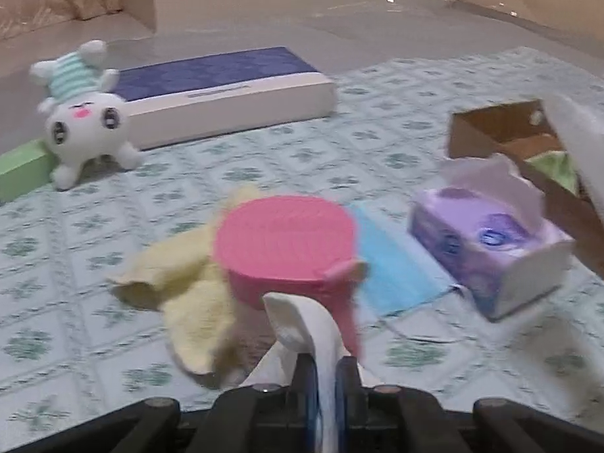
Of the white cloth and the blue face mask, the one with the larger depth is the blue face mask.
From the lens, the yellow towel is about 43.8 cm away.
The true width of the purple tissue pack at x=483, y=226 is 15.2 cm.
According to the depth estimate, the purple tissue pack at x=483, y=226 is 42.6 cm from the camera.
